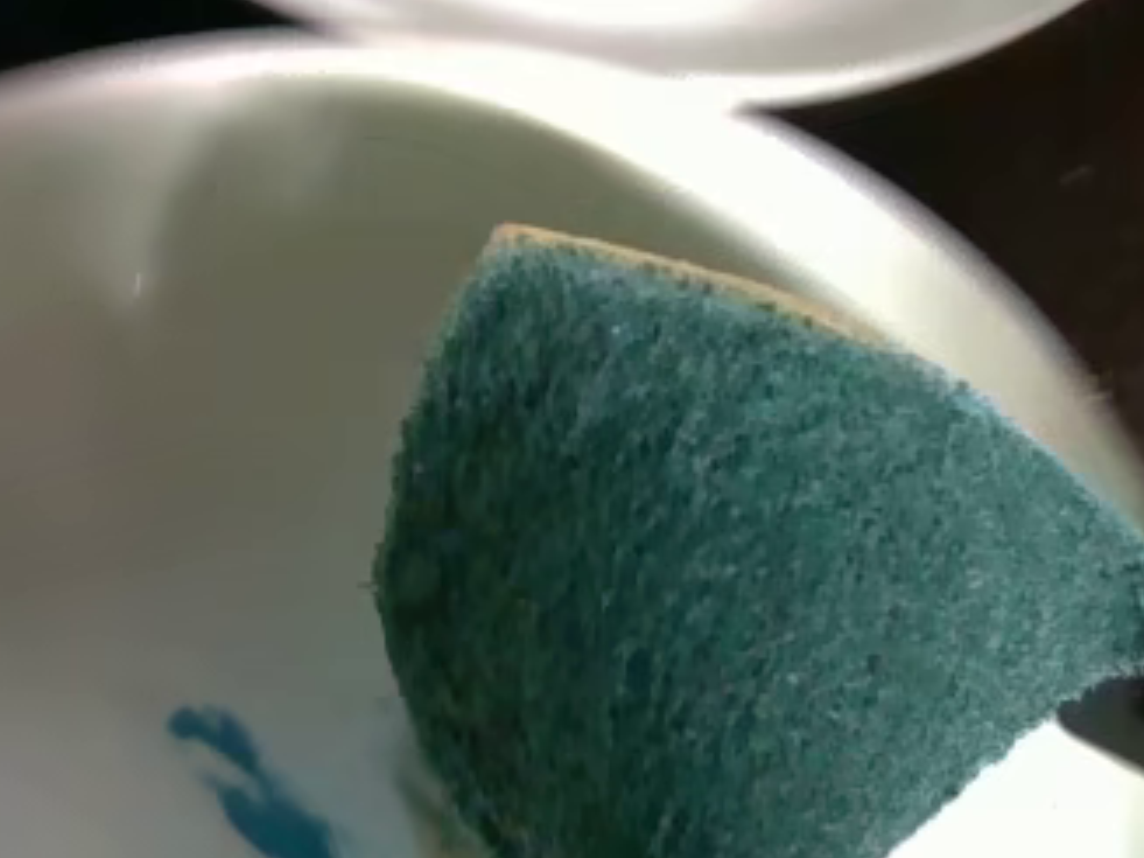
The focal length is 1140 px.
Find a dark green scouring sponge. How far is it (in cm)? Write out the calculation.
Location: (753, 579)
Edge pixels: (459, 300), (907, 834)
Span in pixels = √((907 - 459)² + (834 - 300)²) = 697 px
Actual span ≈ 5.3 cm
Depth = focal length × actual span / span in pixels = 1140 × 5.3 / 697 = 8.7 cm
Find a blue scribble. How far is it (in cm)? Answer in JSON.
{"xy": [281, 828], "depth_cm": 11.3}
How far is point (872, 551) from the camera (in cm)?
8.6
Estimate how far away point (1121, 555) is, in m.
0.093
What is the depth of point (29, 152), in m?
0.092
